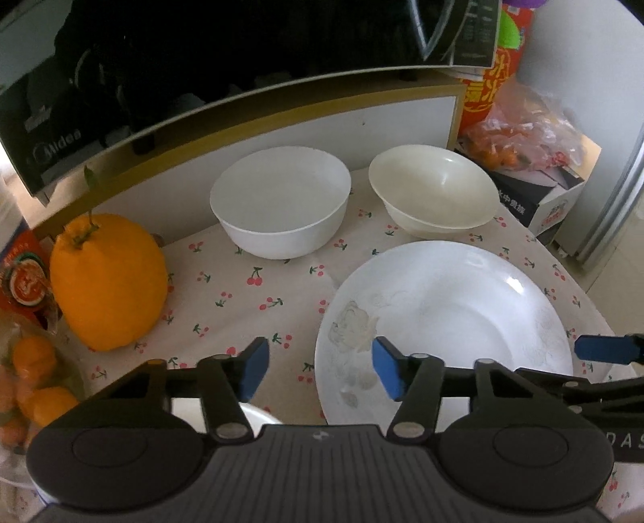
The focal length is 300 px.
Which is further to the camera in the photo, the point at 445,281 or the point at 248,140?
the point at 248,140

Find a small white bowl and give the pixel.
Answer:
(254, 414)

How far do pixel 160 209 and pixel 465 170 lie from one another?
298 mm

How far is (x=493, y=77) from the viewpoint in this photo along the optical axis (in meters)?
0.43

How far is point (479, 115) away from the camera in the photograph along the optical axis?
505 millimetres

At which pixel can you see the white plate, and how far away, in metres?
(455,318), 0.206 metres

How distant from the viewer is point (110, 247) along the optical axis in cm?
15.9

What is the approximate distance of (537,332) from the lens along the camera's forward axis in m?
0.18

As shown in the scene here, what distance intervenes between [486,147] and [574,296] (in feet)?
1.18

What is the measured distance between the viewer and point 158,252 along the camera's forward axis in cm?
20.7

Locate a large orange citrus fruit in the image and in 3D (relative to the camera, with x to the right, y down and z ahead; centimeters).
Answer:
(109, 282), at (-13.4, 0.6, 15.7)

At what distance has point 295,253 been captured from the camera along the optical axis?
0.23 m

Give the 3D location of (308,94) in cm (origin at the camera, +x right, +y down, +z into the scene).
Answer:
(-1.0, -18.2, 26.6)

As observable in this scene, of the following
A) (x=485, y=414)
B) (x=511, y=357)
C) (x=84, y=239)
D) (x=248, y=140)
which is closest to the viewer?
(x=485, y=414)

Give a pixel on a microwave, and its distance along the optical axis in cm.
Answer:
(201,60), 14.9 cm

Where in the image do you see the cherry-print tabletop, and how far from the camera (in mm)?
(258, 290), 232 mm

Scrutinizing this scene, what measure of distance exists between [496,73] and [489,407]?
647 mm

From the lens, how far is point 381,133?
0.32m

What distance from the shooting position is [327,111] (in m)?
0.27

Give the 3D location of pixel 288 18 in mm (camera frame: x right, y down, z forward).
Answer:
(-21, -177, 151)

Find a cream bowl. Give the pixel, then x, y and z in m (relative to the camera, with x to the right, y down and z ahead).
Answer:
(433, 193), at (0.116, -0.081, 0.283)

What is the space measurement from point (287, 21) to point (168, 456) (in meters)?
0.24

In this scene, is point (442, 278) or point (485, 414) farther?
point (442, 278)
